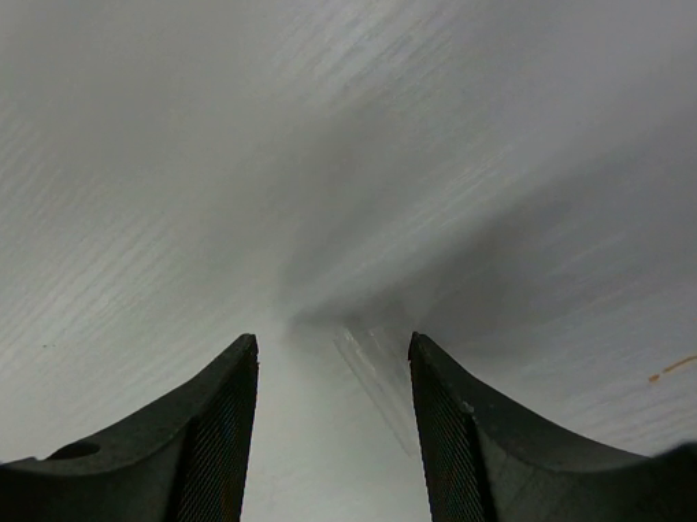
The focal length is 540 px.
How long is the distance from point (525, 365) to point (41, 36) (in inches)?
6.61

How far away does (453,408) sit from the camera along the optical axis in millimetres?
95

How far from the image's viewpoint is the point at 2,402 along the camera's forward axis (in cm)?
21.5

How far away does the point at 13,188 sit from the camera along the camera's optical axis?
0.18 metres

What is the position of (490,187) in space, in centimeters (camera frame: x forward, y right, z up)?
(13.3, 3.5, 1.8)

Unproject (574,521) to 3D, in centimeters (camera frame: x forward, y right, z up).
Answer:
(5.1, 2.2, -2.5)

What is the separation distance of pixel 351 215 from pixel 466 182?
31mm

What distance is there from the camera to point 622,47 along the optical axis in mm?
116

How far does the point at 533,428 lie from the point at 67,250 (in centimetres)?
15.9

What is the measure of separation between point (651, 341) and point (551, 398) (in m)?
0.03

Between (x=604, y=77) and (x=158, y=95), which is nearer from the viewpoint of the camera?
(x=604, y=77)

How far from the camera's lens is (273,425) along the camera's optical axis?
0.18 meters

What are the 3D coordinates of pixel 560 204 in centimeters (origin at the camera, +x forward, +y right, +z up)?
(12.9, 5.1, 1.3)

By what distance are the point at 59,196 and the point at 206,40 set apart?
0.07 meters

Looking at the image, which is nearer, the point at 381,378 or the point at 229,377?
the point at 229,377

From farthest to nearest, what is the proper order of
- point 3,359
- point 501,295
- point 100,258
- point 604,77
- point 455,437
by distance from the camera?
point 3,359, point 100,258, point 501,295, point 604,77, point 455,437

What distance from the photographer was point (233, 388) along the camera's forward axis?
11.4 cm

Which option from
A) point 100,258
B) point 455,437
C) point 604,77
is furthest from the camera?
point 100,258

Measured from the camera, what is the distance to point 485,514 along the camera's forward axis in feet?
0.24

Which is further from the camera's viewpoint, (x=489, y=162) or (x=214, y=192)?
(x=214, y=192)

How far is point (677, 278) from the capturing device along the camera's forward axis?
0.415ft

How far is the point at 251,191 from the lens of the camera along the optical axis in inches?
5.99

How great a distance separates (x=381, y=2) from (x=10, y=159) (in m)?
0.13
